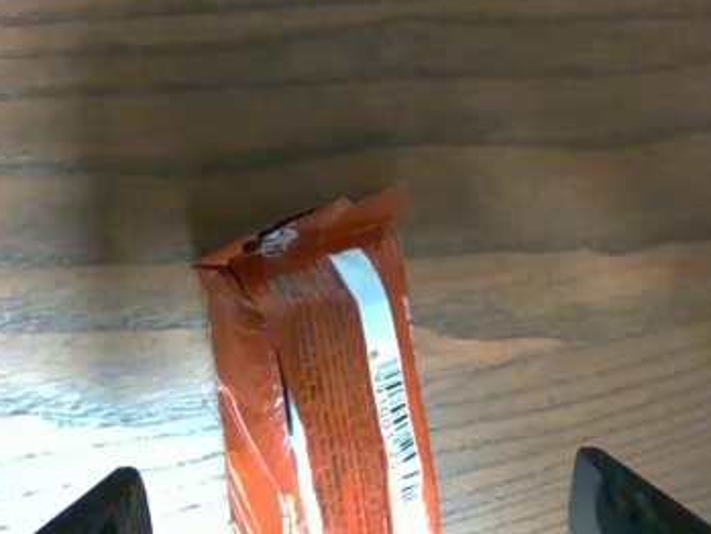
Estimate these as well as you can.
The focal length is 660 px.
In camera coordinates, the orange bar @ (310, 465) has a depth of 4.8 inches.
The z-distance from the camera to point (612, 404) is 6.6 inches.
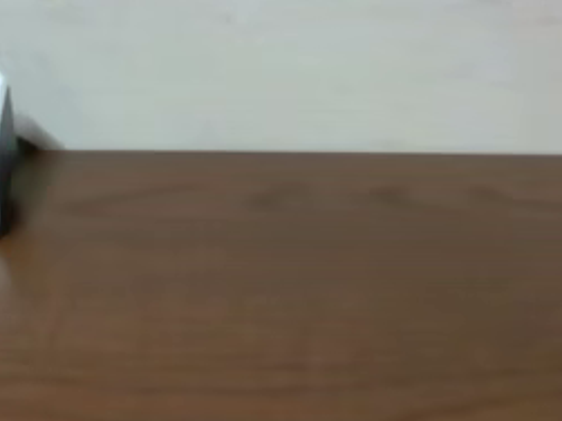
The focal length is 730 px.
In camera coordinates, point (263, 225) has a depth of 19.7 inches.
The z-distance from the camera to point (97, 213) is 20.0 inches.
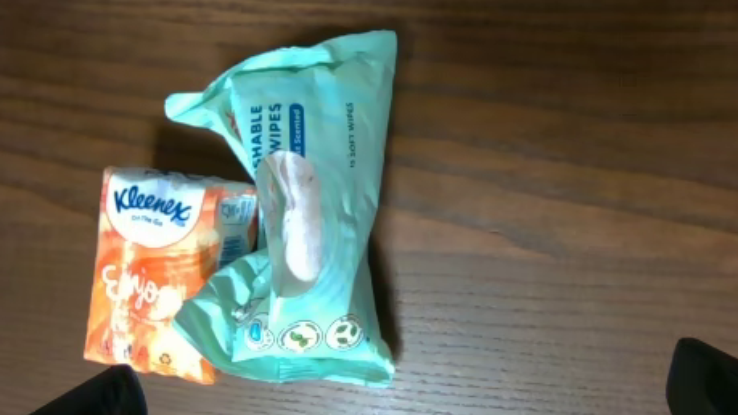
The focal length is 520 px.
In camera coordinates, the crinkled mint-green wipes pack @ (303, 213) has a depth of 6.5 inches.
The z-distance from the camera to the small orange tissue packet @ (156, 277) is 7.2 inches.
